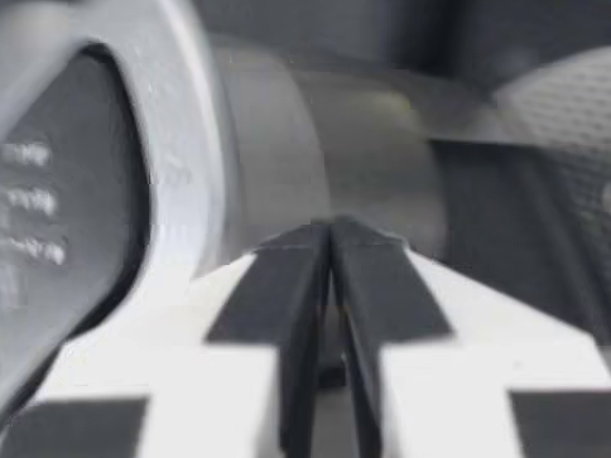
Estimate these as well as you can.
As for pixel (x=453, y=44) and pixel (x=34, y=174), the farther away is pixel (x=453, y=44).
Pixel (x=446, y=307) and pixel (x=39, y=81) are 20 centimetres apart.
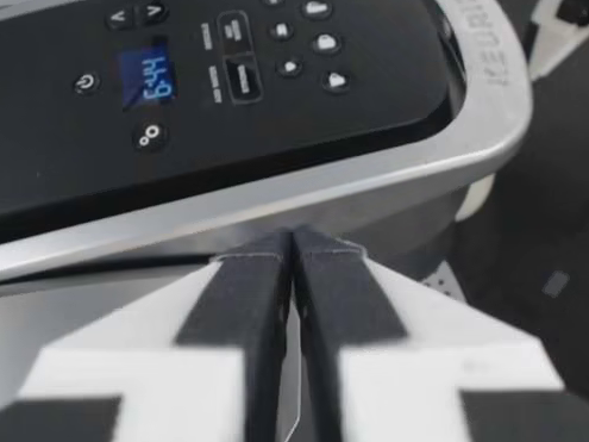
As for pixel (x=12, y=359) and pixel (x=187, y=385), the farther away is pixel (x=12, y=359).
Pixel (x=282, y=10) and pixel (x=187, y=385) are 20 centimetres apart.
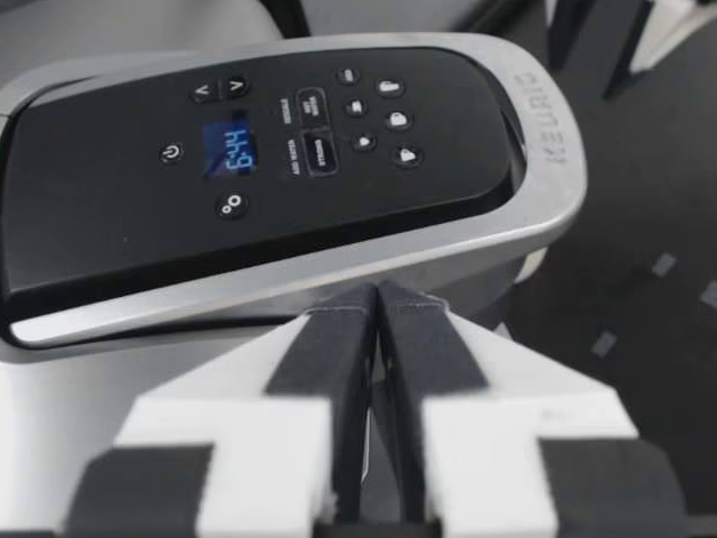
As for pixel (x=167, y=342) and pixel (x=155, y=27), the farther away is pixel (x=155, y=27).
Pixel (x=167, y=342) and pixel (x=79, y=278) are 3 centimetres apart.
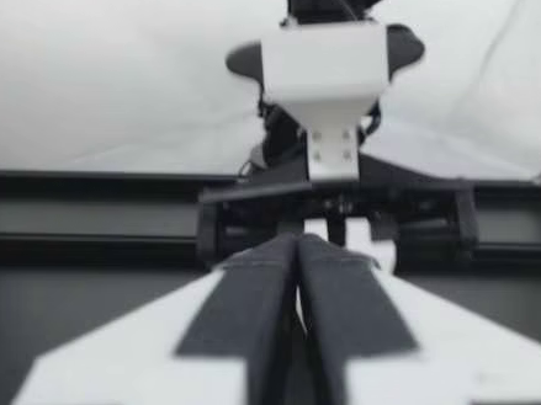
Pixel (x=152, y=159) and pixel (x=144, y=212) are 12 centimetres apart.
